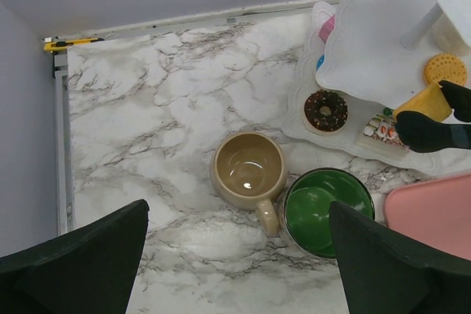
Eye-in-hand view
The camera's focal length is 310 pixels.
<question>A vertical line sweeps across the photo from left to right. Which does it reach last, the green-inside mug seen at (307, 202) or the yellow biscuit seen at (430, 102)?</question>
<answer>the yellow biscuit</answer>
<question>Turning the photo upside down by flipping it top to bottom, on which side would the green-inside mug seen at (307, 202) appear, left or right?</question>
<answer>right</answer>
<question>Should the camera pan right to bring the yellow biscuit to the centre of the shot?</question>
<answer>yes</answer>
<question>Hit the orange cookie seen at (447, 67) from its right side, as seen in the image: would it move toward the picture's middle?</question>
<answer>yes</answer>
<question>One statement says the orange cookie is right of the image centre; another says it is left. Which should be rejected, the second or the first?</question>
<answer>the second</answer>
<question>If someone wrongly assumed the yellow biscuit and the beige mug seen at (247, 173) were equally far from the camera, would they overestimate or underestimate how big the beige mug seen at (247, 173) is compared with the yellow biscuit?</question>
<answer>underestimate</answer>
